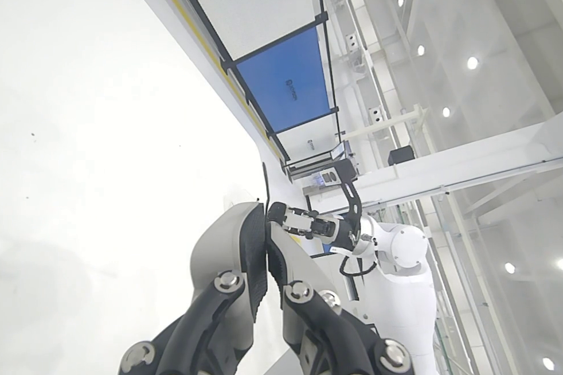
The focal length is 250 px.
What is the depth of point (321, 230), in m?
0.43
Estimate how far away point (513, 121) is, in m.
2.73
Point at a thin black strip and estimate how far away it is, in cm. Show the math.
Location: (321, 17)
Endpoints: (228, 66), (327, 15)
Span in pixels = √((327 - 228)² + (66 - 15)²) = 111 px
True span ≈ 82.1 cm
Distance = focal length · true span / span in pixels = 250 · 82.1 / 111 = 184.9 cm
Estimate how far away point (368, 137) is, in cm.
398.5
